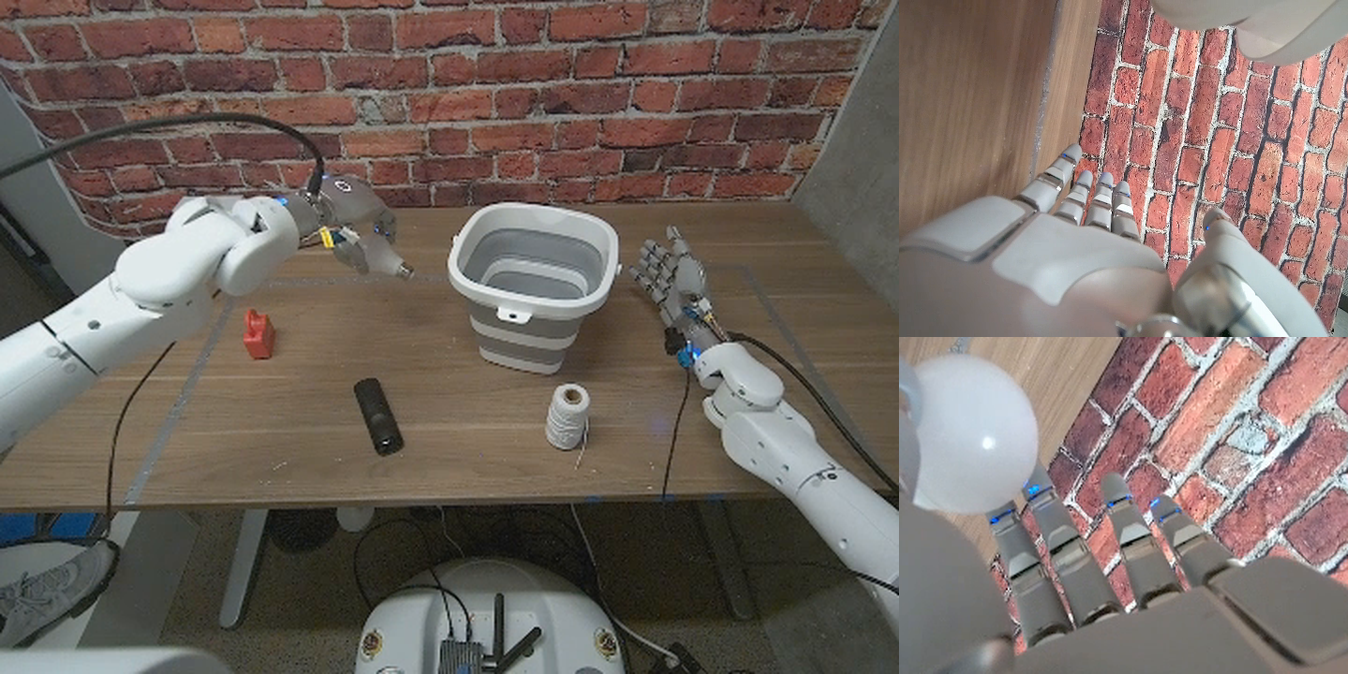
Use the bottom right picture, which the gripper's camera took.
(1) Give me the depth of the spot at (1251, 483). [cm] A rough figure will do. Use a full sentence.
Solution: The depth of the spot at (1251, 483) is 49 centimetres.
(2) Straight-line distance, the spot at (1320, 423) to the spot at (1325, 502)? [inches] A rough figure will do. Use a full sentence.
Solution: The distance separating the spot at (1320, 423) and the spot at (1325, 502) is roughly 3 inches.
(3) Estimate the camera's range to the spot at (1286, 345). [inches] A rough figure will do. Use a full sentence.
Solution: The estimated depth of the spot at (1286, 345) from the camera is 18 inches.
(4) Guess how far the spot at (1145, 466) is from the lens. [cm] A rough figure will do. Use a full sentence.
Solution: The distance between the lens and the spot at (1145, 466) is 55 centimetres.
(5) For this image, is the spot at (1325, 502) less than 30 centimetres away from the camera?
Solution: No
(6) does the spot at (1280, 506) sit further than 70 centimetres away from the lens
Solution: No
